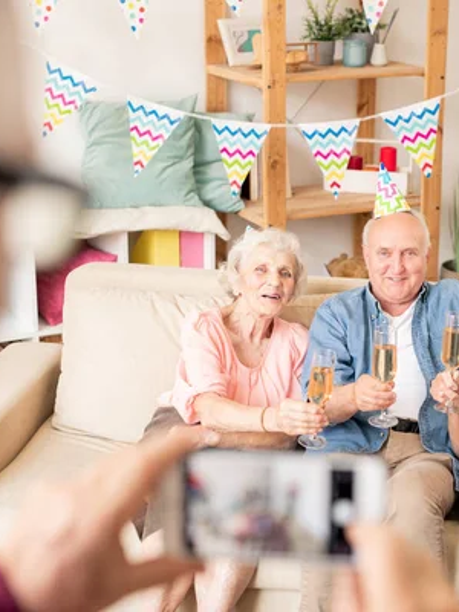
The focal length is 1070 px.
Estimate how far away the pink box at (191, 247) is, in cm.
392.6
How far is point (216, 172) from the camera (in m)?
3.955
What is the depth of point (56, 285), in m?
3.705
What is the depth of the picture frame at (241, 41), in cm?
391.8
